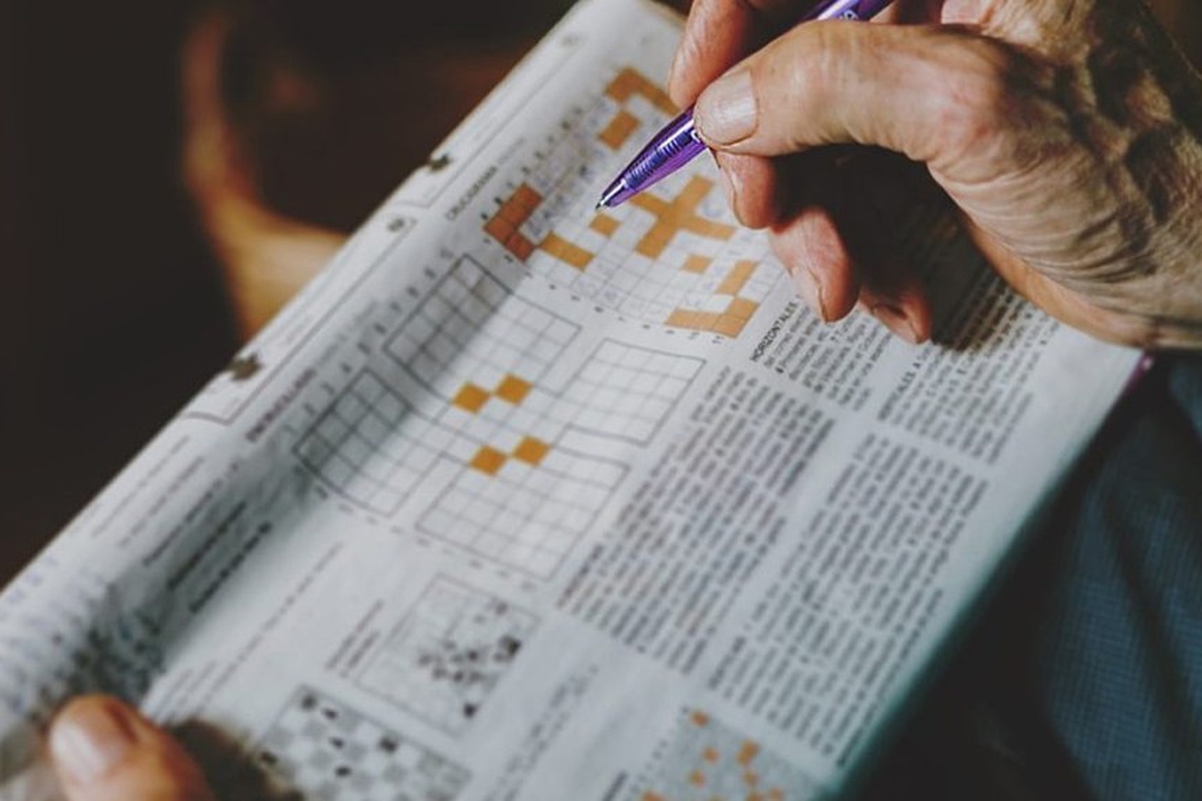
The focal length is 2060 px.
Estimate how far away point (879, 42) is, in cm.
40.4
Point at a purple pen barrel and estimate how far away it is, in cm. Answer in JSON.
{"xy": [657, 160], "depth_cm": 45.7}
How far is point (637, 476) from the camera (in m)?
0.430
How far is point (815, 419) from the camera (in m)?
0.438
